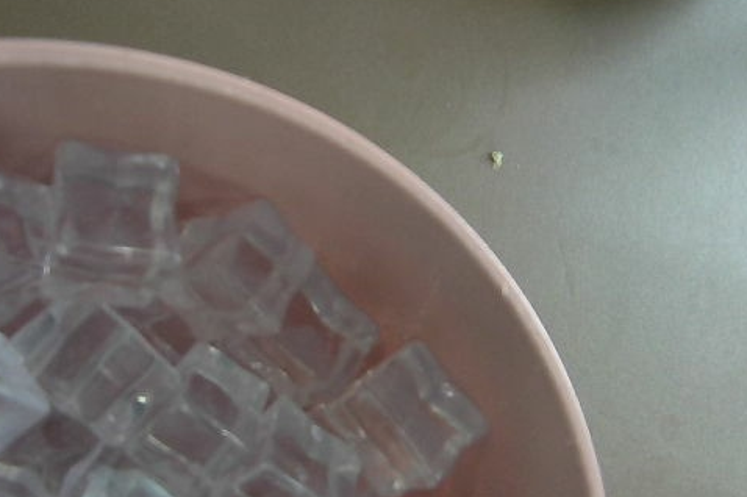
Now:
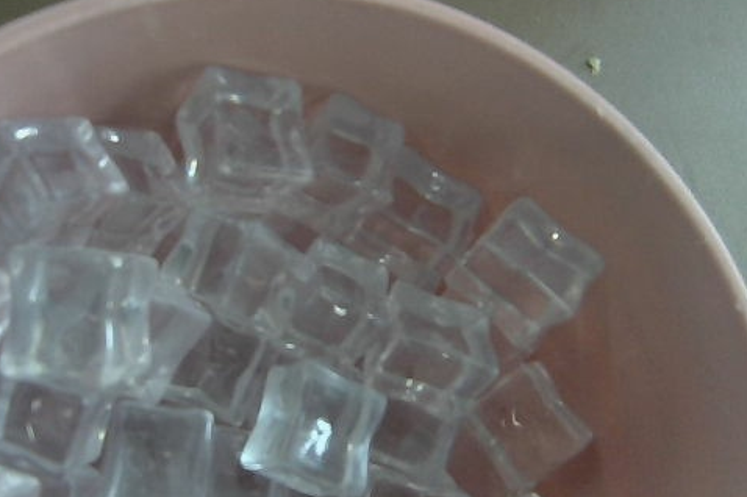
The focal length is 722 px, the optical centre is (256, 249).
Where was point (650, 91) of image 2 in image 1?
[549, 194]
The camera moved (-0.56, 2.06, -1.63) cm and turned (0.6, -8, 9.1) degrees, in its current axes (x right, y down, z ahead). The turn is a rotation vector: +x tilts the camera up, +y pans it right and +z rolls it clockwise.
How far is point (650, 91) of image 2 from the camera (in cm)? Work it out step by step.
Same point in image 1: (549, 194)
Lens distortion: small
Without the rotation = (549, 194) rotated by (-0.6, 8, -9.1) degrees = (660, 141)
Parallax in y = 141 - 91 = 50 px
Pixels from centre = 141 - 249 = -108 px
Depth = (focal length * move down - pixels from centre * move ahead) / parallax = (722 * 2.06 - (-108) * (-1.63)) / 50 = (1487.32 - 176.04) / 50 = 1311.28 / 50 = 26.2 cm
